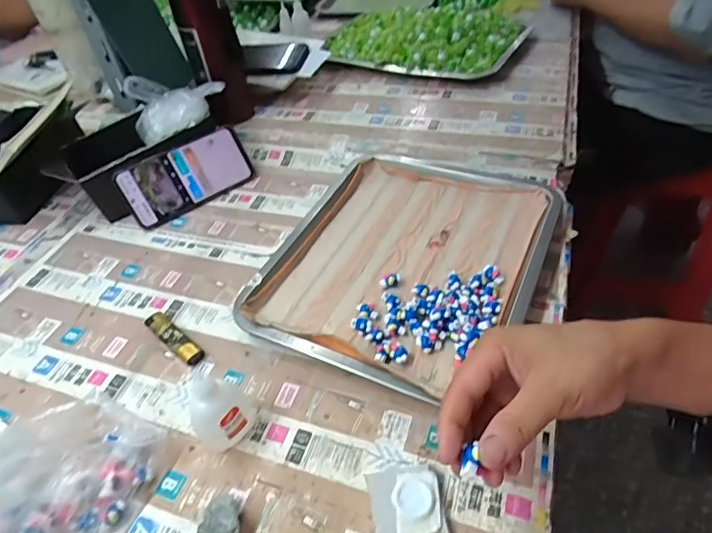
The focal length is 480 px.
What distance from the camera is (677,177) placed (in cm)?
90.7

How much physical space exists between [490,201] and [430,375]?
23.7 centimetres

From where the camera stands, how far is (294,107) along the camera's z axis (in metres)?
0.722

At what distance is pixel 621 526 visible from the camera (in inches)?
36.55

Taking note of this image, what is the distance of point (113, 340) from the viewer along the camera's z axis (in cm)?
47.7

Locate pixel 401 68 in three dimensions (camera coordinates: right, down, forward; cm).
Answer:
(7.0, -30.5, 73.2)

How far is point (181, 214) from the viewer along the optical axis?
0.608 meters

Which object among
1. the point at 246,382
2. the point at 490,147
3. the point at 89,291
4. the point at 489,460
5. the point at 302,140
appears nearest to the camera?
the point at 489,460

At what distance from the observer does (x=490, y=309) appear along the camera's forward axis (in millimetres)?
445

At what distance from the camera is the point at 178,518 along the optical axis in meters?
0.351

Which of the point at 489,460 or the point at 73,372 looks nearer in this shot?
the point at 489,460

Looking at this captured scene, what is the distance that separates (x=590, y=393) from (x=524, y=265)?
0.743ft

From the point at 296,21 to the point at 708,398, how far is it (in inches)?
32.46

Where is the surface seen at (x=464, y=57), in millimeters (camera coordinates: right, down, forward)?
(163, -312, 711)

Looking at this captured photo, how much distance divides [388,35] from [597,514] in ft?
3.205

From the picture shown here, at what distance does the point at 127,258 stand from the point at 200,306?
0.131 m

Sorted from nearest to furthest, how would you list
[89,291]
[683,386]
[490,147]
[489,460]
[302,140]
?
[489,460]
[683,386]
[89,291]
[490,147]
[302,140]

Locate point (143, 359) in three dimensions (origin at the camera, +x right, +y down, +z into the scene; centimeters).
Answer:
(-20.5, 8.9, 45.9)

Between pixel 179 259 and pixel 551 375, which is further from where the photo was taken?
pixel 179 259

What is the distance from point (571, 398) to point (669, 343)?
0.078 meters

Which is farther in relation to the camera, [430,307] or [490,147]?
[490,147]

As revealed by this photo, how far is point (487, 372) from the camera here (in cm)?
29.4

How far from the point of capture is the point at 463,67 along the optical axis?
2.298ft
